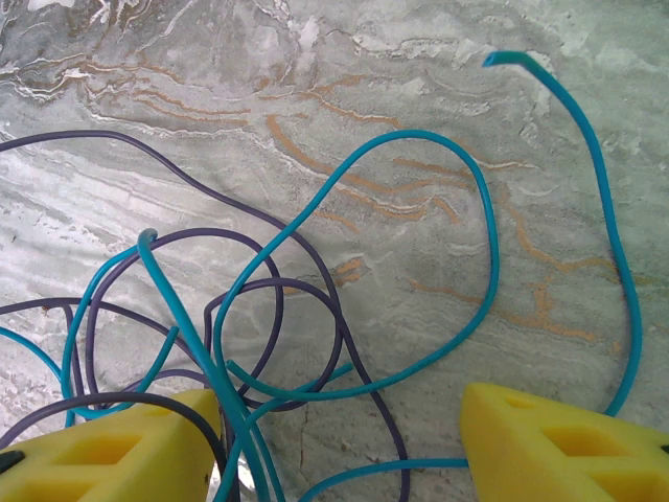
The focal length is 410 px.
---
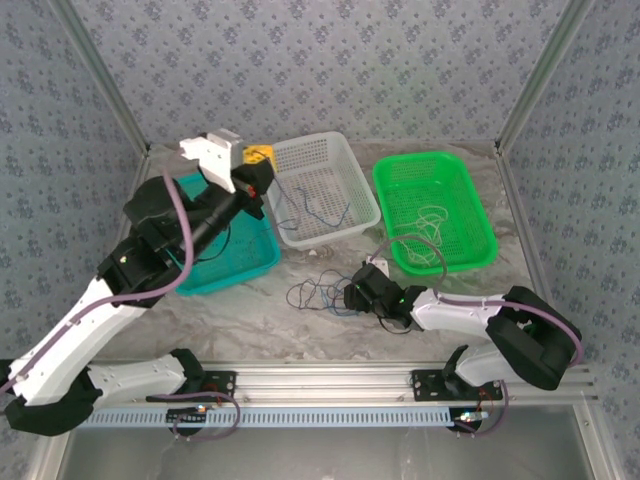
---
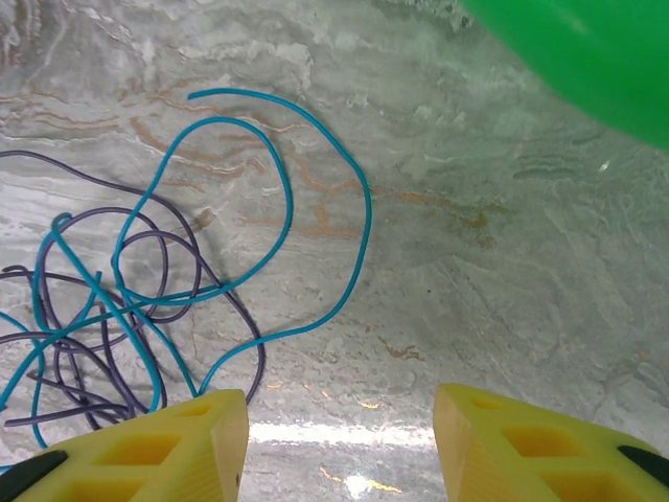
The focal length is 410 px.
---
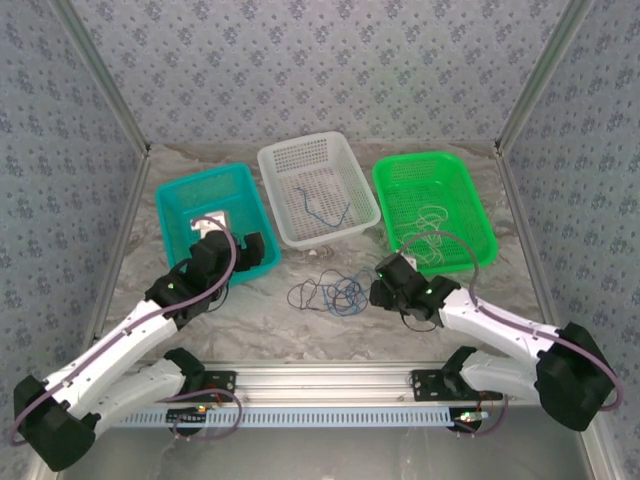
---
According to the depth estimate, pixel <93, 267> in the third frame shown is 16 centimeters from the camera.
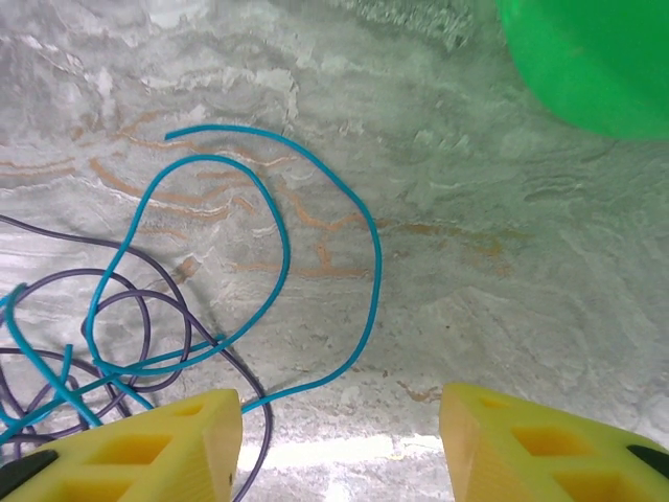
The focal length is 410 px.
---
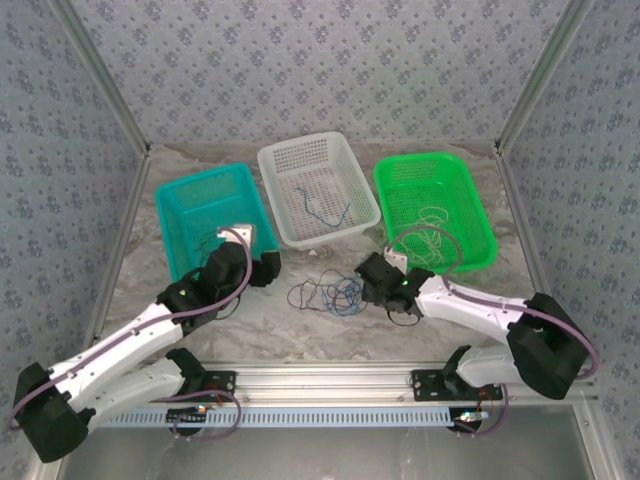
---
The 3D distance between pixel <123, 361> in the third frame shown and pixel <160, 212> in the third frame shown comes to 6 centimeters.
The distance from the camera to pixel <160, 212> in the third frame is 16 centimeters.
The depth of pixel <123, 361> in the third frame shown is 16 centimeters.
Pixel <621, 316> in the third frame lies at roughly 12 centimeters from the camera.
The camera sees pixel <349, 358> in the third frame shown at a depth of 14 centimeters.
